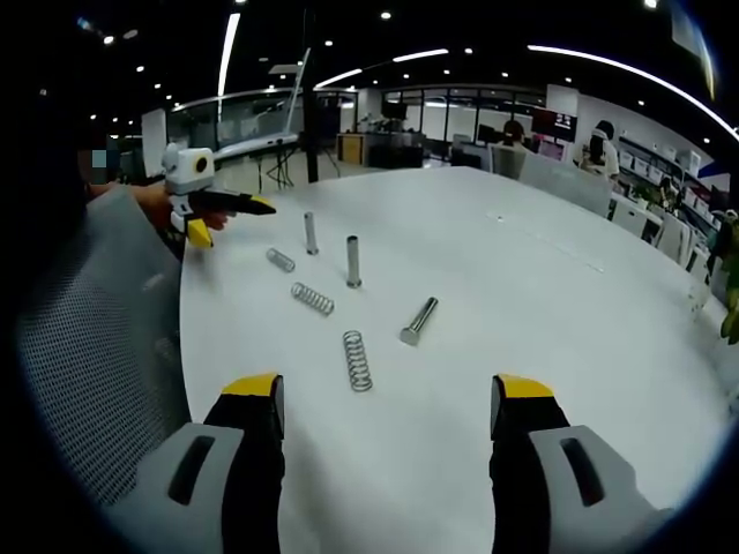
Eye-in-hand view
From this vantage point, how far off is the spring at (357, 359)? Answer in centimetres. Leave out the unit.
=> 19.0
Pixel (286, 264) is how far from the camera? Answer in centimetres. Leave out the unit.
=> 30.3
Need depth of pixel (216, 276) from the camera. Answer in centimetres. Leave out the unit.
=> 29.0
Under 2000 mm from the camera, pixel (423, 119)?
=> No.
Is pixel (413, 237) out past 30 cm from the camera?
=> Yes.
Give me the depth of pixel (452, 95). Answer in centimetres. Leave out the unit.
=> 419.1
